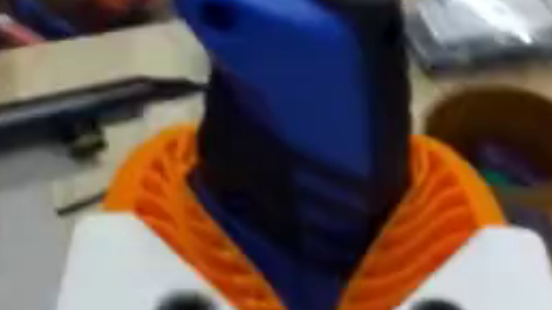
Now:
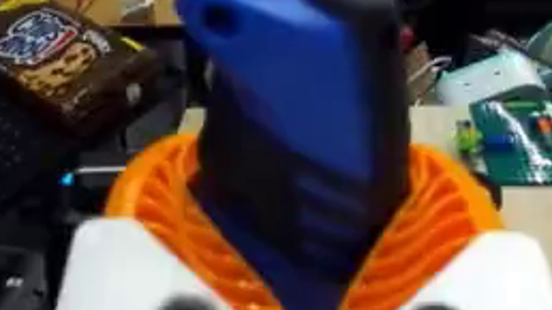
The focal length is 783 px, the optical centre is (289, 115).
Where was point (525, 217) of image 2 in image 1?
hidden
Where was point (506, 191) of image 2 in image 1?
hidden
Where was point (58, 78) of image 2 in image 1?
out of view
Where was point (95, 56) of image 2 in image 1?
out of view
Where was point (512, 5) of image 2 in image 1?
out of view
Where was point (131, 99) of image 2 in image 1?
out of view
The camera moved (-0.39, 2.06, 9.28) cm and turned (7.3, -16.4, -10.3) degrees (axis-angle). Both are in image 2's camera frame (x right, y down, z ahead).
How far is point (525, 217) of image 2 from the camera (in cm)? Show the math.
Match in image 1: hidden, so can't triangulate
Depth ≈ 75.2 cm
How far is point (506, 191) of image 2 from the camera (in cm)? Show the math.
Match in image 1: hidden, so can't triangulate
Depth ≈ 79.1 cm
